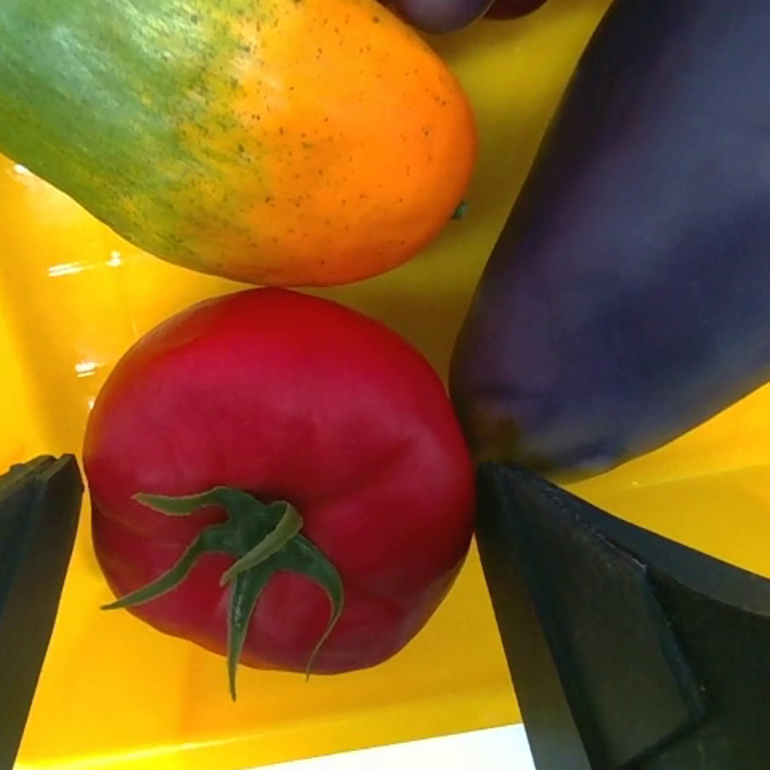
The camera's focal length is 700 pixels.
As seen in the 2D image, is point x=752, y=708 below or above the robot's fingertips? Below.
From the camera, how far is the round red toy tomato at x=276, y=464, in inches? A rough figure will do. 5 inches.
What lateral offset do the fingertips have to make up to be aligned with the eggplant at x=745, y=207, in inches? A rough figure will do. 3 inches right.
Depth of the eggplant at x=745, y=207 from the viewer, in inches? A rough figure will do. 4 inches.
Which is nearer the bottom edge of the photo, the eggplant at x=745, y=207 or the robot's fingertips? The robot's fingertips.
